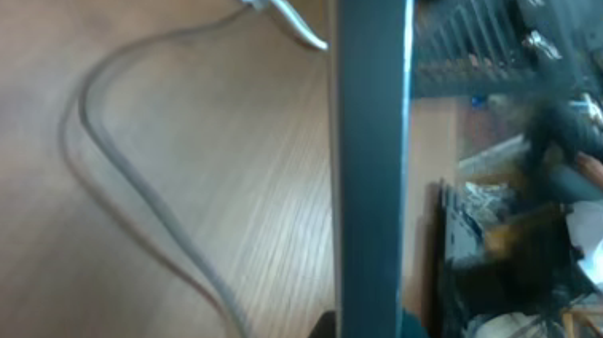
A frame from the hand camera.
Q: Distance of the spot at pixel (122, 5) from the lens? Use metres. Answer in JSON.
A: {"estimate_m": 0.377}
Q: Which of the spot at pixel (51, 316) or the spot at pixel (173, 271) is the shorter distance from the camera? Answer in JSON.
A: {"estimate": "spot at pixel (51, 316)"}
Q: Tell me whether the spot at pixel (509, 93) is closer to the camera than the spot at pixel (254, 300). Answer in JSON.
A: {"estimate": true}
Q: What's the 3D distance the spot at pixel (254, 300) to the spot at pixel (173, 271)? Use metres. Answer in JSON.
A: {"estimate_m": 0.066}
